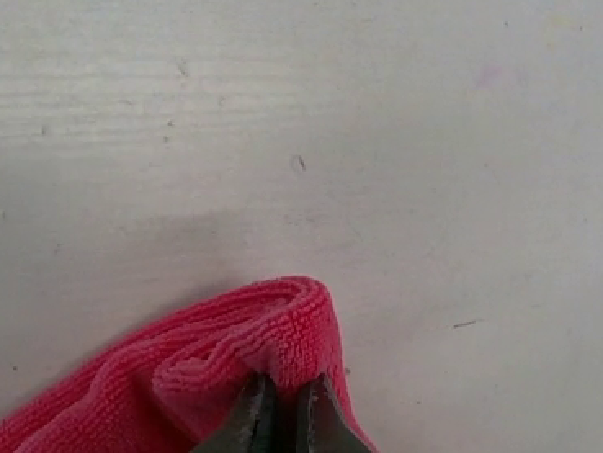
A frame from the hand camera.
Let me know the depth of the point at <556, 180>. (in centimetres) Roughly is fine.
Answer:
23
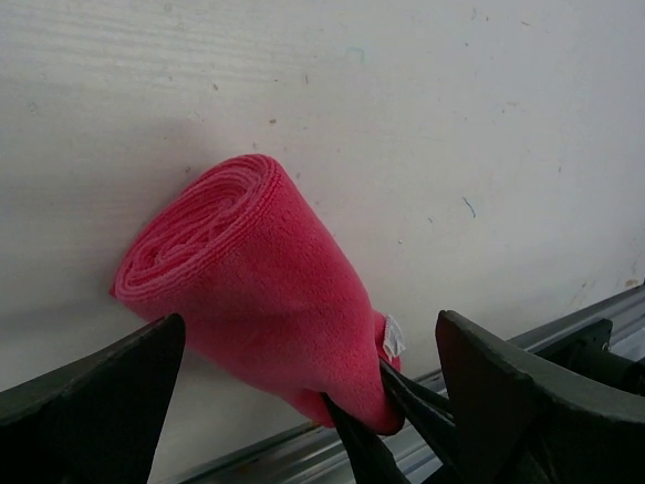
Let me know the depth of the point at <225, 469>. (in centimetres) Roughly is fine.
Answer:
25
